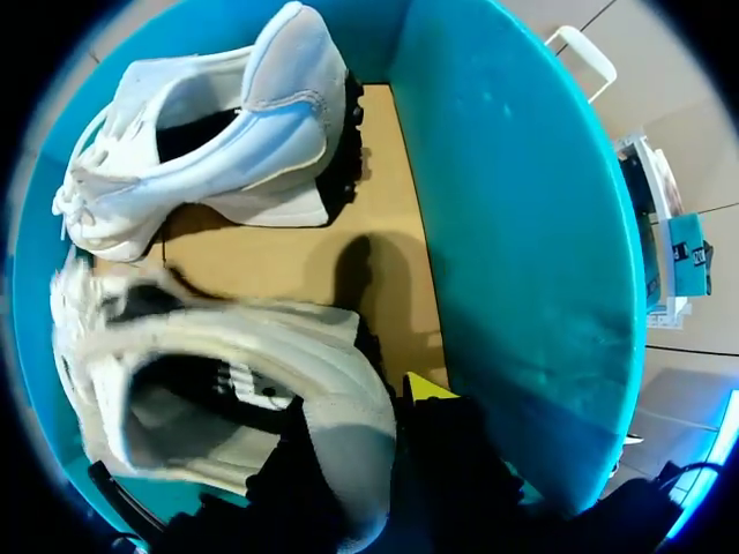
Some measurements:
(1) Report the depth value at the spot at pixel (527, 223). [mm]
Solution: 71 mm
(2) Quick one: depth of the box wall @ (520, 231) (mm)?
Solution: 75 mm
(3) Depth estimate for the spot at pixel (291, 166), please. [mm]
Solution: 92 mm
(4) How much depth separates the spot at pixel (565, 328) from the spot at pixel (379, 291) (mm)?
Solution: 101 mm
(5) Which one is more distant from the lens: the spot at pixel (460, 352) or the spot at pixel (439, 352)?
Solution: the spot at pixel (439, 352)
